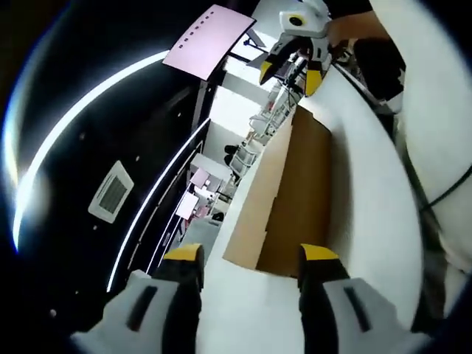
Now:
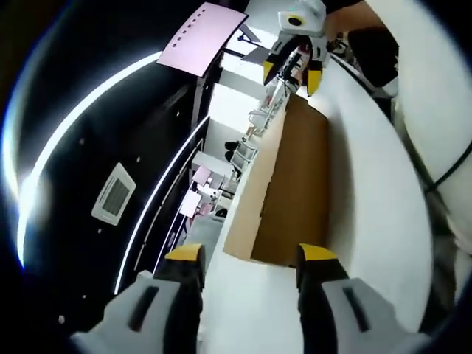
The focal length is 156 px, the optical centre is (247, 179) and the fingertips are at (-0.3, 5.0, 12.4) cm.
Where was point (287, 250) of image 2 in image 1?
[289, 259]
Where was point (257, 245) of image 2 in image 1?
[261, 256]
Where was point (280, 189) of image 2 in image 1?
[285, 196]
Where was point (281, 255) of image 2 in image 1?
[283, 265]
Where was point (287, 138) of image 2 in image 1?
[294, 150]
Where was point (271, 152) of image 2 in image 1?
[278, 162]
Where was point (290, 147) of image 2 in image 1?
[295, 158]
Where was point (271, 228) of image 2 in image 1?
[273, 238]
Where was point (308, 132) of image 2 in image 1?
[312, 144]
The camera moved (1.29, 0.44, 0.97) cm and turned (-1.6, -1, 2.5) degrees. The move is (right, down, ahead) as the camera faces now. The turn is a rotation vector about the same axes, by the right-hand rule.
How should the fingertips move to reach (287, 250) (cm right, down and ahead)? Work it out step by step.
In image 1: (289, 259)
Lens distortion: too large to triangulate
Estimated depth ≈ 13.8 cm
Right of the camera ≈ 4.0 cm
Down from the camera ≈ 7.0 cm
From the fingertips = (right, down, depth) − fingertips = (4.0, 7.0, 13.8) − (-0.3, 5.0, 12.4) = (4.3, 2.0, 1.4) cm
Between the fingers? no
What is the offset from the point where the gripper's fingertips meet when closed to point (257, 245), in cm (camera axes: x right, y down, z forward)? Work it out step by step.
In image 1: (261, 256)
Lens distortion: too large to triangulate
Estimated depth ≈ 13.0 cm
Right of the camera ≈ 0.8 cm
Down from the camera ≈ 6.0 cm
From the fingertips = (right, down, depth) − fingertips = (0.8, 6.0, 13.0) − (-0.3, 5.0, 12.4) = (1.1, 1.0, 0.6) cm
Between the fingers? maybe
